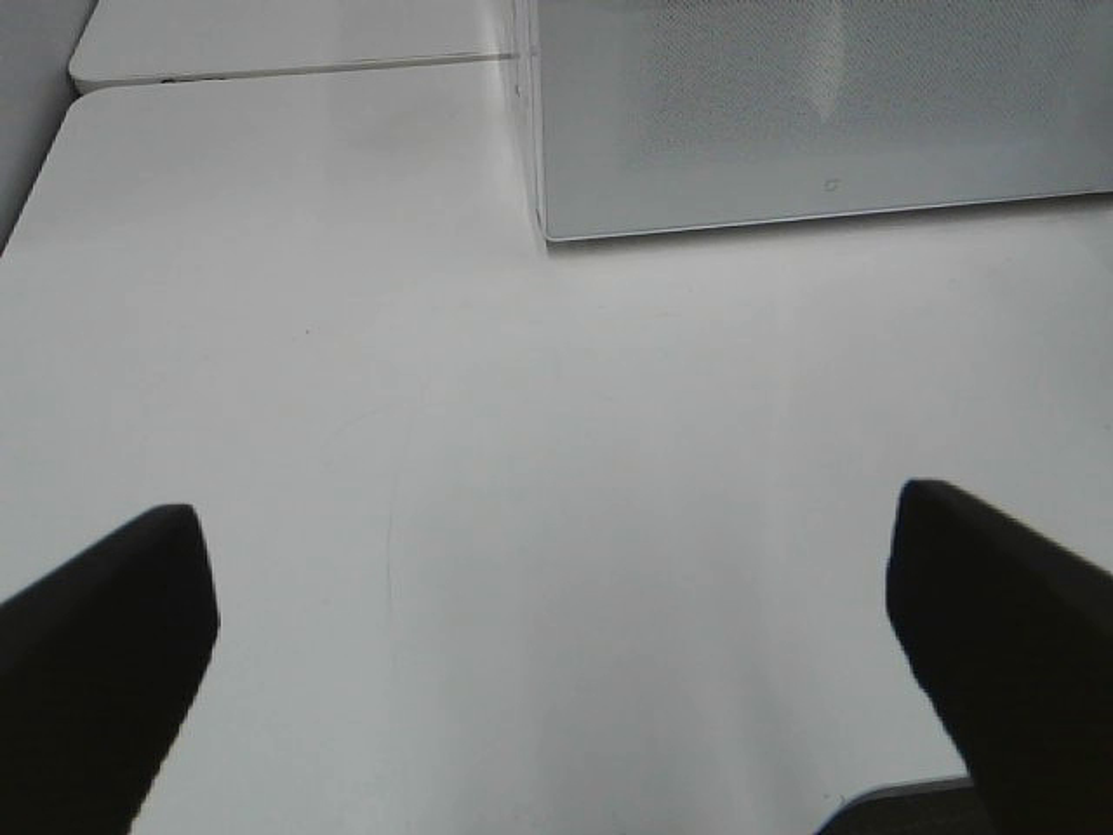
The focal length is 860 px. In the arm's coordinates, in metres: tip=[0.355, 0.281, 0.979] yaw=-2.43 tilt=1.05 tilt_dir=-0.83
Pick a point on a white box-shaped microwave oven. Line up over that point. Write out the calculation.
White box-shaped microwave oven: at (679, 113)
Where the gripper would land: below the image
Offset right in the image ≈ 0.064 m
Offset up in the image ≈ 0.362 m
Image right, in the arm's axes = (cos(yaw), sin(yaw)) = (cos(-2.43), sin(-2.43)) = (-0.757, -0.653)
Image up, in the arm's axes = (-sin(yaw), cos(yaw)) = (0.653, -0.757)
Move = offset right · image right + offset up · image up = 0.064 · (-0.757, -0.653) + 0.362 · (0.653, -0.757) = (0.188, -0.316) m
New position = tip + move = (0.355, 0.281) + (0.188, -0.316) = (0.543, -0.035) m
Distance to move = √(0.188² + (-0.316)²) = 0.368 m
Lined up before the move (within 0.02 m)? 0.368 ≥ 0.02, so no
